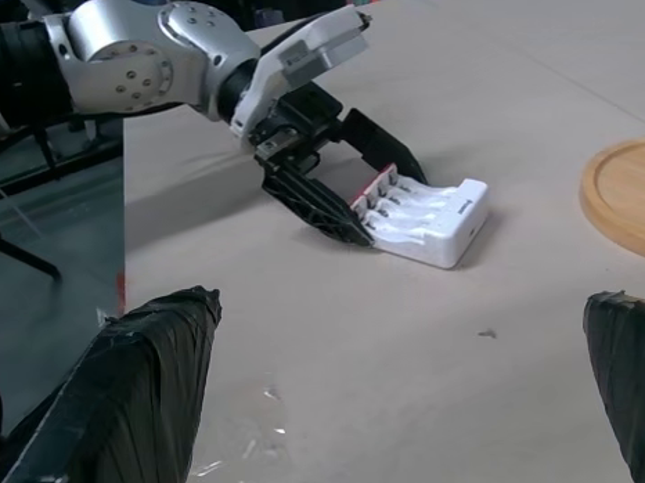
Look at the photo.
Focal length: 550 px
3D distance between point (458, 233) and point (547, 229):
0.06 meters
point (74, 393) distance from viewpoint:
0.06 meters
point (458, 233) range from camera:
0.29 meters
range to point (547, 229):
0.31 meters
range to point (281, 435):
0.23 meters
nearest to cam (point (577, 80)|point (252, 468)):
point (252, 468)
